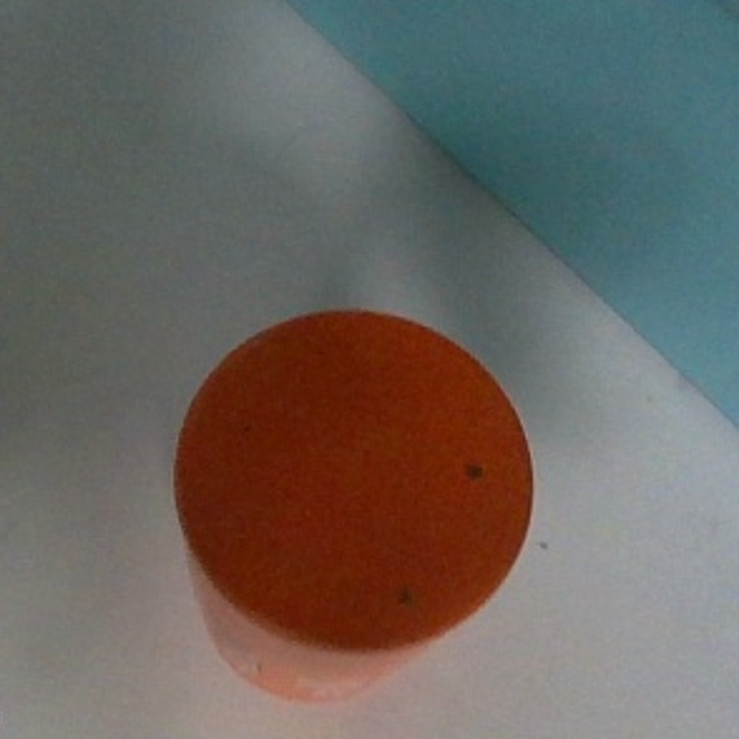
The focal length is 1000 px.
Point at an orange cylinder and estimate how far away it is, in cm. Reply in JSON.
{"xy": [353, 483], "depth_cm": 12.6}
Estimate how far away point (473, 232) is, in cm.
23.2
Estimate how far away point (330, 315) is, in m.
0.134
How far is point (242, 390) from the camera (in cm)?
12.9
